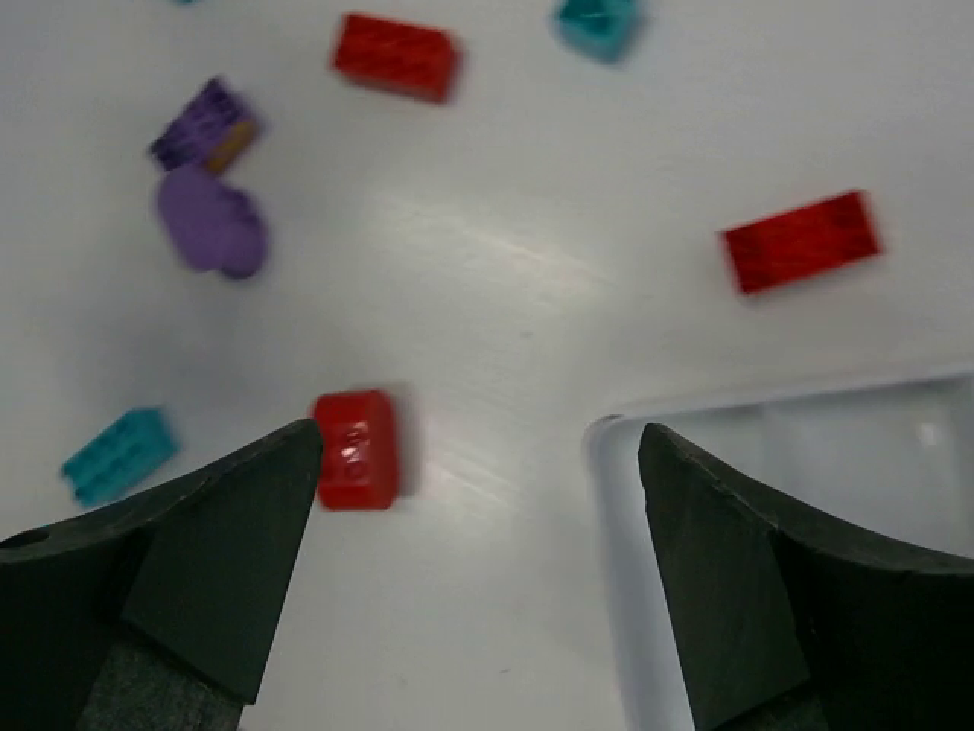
### the small teal brick at (x=133, y=448) how wide
[a] 58mm
[b] 34mm
[b]

### What's your best estimate of how long the small teal brick at (x=133, y=448) is?
[a] 31mm
[b] 98mm
[c] 45mm
[d] 67mm
[d]

### What width must the gripper clear to close on the purple lego at (x=218, y=232)?
[a] 13mm
[b] 25mm
[c] 46mm
[c]

### Estimate the distance from the camera to the white tray.
[a] 149mm
[b] 268mm
[b]

### What's your best estimate of how long the purple lego at (x=218, y=232) is?
[a] 111mm
[b] 65mm
[b]

### How far away from the viewer does the purple lego at (x=218, y=232) sit?
[a] 151mm
[b] 317mm
[c] 72mm
[b]

